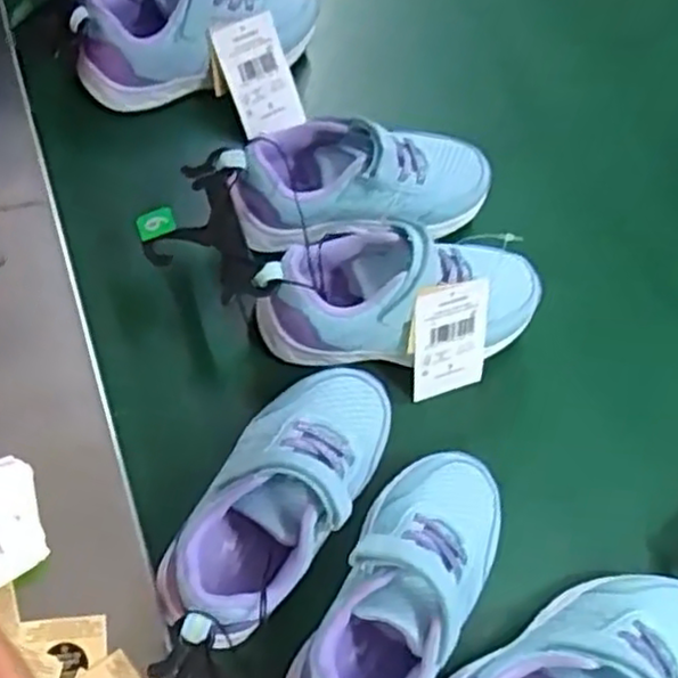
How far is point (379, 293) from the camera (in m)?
0.455
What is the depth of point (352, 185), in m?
0.481
